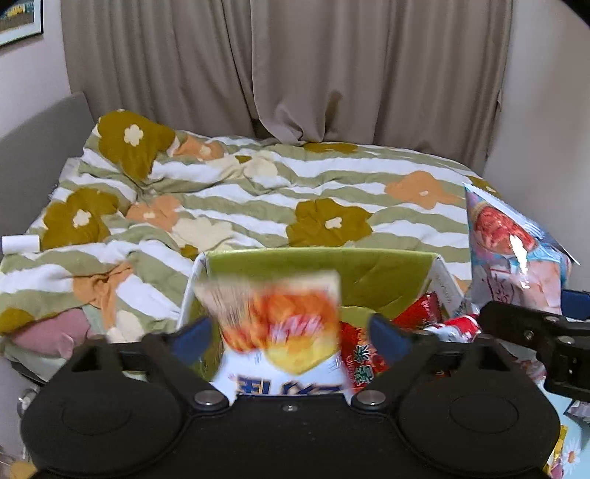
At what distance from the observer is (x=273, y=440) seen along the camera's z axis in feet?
0.156

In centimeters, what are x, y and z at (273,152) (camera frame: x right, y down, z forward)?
(-6.4, -39.0, 99.0)

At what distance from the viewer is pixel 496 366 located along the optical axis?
7.1cm

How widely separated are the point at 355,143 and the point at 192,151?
0.759 metres

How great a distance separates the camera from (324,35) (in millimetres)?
843

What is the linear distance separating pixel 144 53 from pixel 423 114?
136.5cm

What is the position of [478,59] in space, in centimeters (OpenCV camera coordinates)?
(91.9, -96.0, 83.4)

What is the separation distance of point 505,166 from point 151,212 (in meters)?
1.593

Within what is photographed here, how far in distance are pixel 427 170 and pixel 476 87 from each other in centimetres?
64.6

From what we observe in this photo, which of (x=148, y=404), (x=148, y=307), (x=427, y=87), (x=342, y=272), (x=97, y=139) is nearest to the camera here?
(x=148, y=404)

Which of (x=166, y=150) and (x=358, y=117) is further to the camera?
(x=358, y=117)

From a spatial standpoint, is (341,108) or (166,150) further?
(341,108)

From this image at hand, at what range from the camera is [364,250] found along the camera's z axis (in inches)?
10.57

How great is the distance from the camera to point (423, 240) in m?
0.744

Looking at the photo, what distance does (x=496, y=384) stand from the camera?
0.054 metres

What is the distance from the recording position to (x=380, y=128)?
48.72 inches

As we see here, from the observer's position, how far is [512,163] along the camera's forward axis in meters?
0.971

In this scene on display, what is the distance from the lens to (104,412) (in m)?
0.046

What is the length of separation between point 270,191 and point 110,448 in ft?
2.895

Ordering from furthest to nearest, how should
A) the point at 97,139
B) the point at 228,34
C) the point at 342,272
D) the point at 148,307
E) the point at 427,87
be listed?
the point at 427,87 > the point at 228,34 > the point at 97,139 > the point at 148,307 > the point at 342,272

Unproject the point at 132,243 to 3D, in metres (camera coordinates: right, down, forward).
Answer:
(-0.401, -0.033, 0.618)

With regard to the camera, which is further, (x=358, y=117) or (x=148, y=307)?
(x=358, y=117)

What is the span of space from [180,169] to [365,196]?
63.2 centimetres
